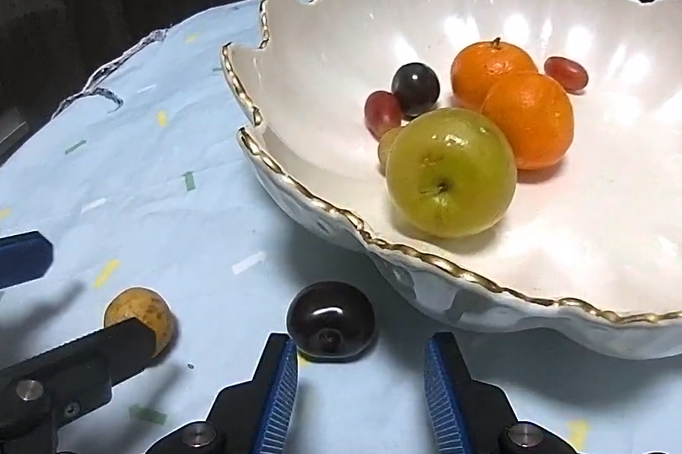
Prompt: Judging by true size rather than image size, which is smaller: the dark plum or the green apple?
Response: The dark plum

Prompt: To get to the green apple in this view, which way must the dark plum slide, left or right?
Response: Right

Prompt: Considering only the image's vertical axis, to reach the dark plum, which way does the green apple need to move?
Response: Down

